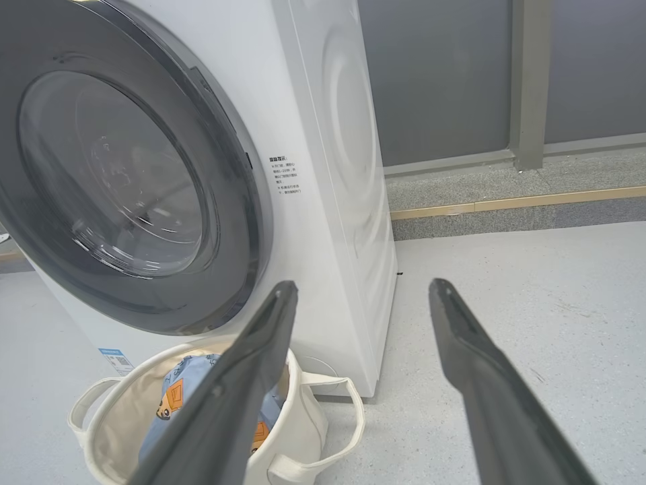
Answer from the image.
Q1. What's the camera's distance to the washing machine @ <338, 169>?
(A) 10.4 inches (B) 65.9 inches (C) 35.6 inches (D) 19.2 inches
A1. D

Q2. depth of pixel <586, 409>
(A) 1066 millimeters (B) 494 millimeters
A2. B

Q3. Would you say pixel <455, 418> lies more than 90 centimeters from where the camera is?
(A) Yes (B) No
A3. B

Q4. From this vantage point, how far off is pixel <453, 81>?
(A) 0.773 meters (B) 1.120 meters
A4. B

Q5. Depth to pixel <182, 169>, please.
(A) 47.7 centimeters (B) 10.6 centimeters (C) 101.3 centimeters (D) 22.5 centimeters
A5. A

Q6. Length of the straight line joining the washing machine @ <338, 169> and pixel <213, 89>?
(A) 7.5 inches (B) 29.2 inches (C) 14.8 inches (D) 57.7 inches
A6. A

